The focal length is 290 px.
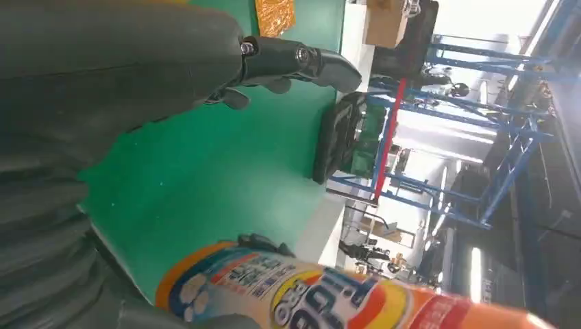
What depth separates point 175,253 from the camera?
398 mm

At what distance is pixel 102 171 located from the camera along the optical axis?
26.4cm

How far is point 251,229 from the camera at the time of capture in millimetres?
635

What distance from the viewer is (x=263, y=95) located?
1.733 feet
